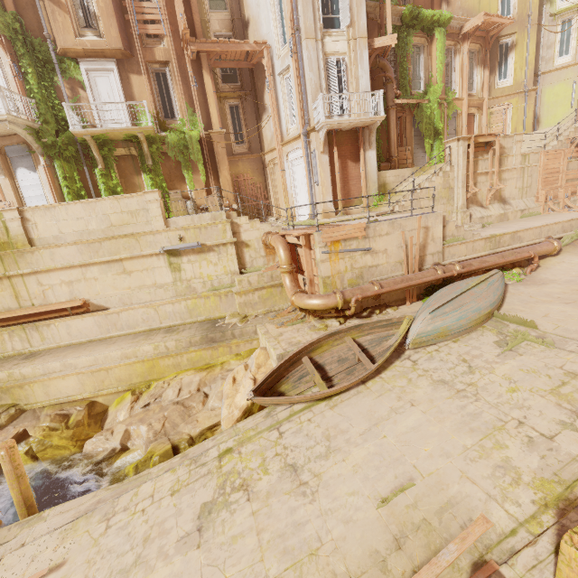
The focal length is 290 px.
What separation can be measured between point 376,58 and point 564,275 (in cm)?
1473

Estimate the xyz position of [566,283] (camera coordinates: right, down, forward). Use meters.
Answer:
(10.30, -0.22, 10.72)

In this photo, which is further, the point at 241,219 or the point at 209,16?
the point at 209,16

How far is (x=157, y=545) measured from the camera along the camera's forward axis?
5.91 meters

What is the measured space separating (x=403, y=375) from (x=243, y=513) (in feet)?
17.3

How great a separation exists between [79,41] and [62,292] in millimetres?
12155

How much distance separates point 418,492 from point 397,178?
15.6 metres

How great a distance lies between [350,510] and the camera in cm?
539

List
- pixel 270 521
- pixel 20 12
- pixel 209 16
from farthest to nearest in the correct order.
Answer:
pixel 209 16 > pixel 20 12 > pixel 270 521

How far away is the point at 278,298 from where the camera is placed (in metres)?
12.9

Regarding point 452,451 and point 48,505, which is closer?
point 452,451

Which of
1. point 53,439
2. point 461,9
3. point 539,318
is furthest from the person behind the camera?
point 461,9

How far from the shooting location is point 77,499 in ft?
25.6

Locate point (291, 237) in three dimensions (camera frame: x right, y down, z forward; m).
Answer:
(0.09, -1.96, 11.11)

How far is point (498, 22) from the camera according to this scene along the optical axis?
18734 millimetres

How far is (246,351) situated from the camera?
11.4 metres

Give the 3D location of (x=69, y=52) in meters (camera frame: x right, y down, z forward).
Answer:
(-10.58, -11.36, 13.90)

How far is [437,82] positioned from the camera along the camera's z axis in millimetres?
19078

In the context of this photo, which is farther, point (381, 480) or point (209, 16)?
point (209, 16)

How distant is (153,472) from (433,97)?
81.3ft

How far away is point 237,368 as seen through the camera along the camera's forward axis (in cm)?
1024

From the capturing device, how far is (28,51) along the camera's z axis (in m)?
13.5

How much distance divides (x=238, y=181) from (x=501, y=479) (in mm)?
18875
